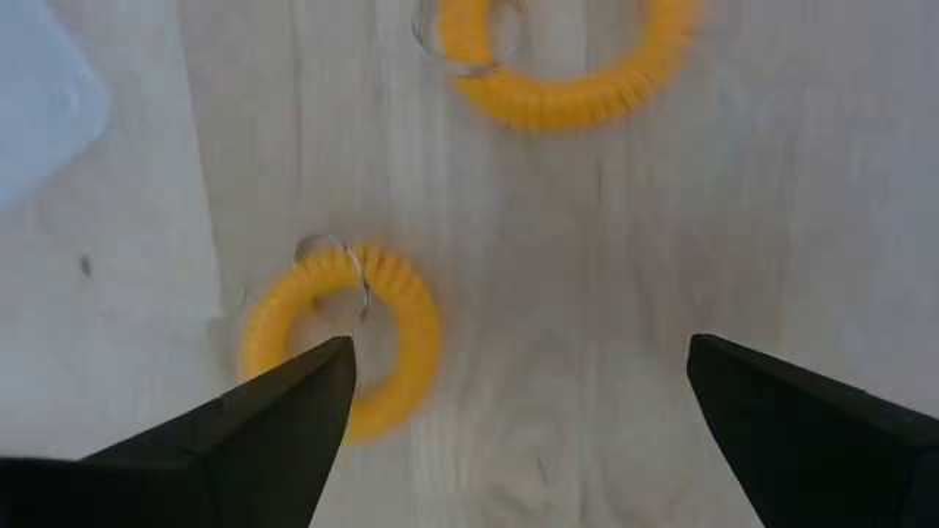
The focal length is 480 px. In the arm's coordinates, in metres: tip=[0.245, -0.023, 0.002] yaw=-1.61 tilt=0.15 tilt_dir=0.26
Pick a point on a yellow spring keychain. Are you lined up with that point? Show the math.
Yellow spring keychain: at (338, 269)
Where the gripper would land: (516, 345)
Offset right in the picture: about -0.041 m
Offset up in the picture: about 0.019 m
Picture right, in the arm's axes = (cos(yaw), sin(yaw)) = (cos(-1.61), sin(-1.61)) = (-0.039, -0.999)
Picture up, in the arm's axes = (-sin(yaw), cos(yaw)) = (0.999, -0.039)
Move = offset right * picture right + offset up * picture up = -0.041 * (-0.039, -0.999) + 0.019 * (0.999, -0.039) = (0.021, 0.040) m
Target = tip + move = (0.245, -0.023) + (0.021, 0.040) = (0.266, 0.017) m
Length of the move = sqrt(0.021^2 + 0.040^2) = 0.045 m
Lined up (within 0.02 m)? 0.045 >= 0.02, so no
